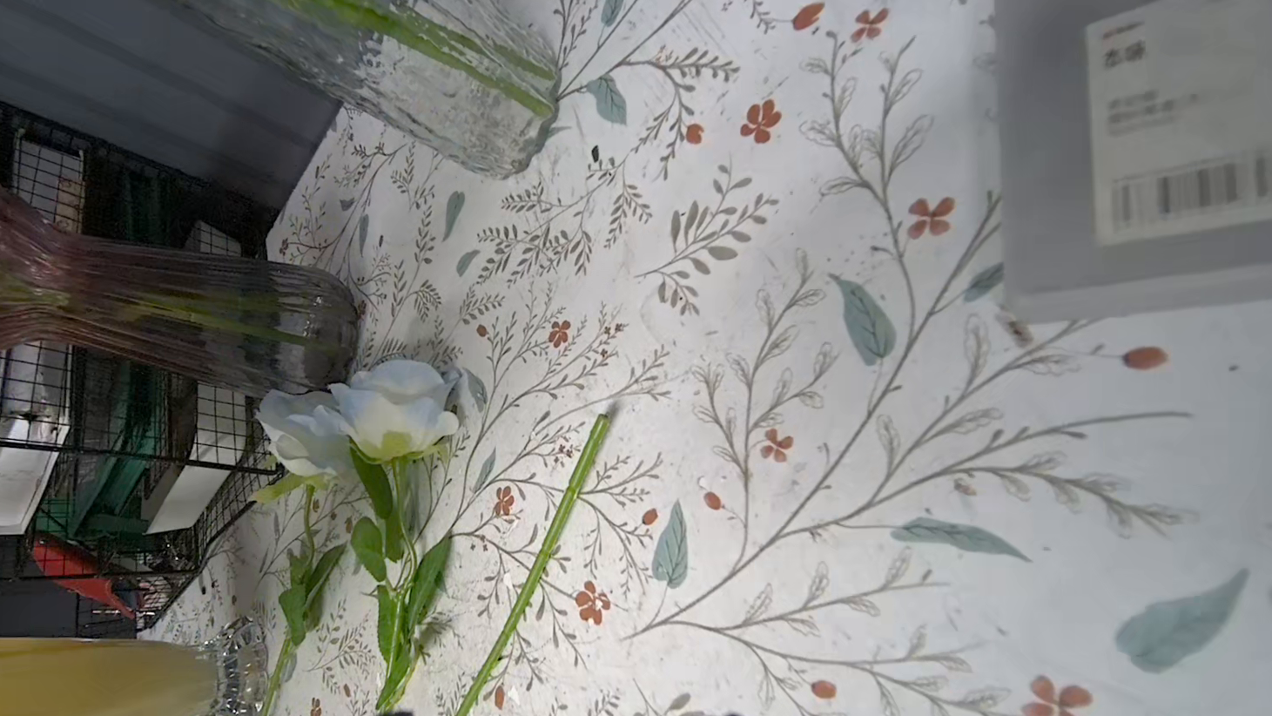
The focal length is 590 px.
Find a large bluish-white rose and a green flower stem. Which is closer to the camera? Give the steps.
Large bluish-white rose: at (393, 401), depth ≈ 32.4 cm
Green flower stem: at (602, 423), depth ≈ 26.5 cm
Comparison: 26.5 < 32.4
Closer: green flower stem
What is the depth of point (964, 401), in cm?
18.2
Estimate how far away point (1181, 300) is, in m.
0.145
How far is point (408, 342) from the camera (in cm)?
40.4
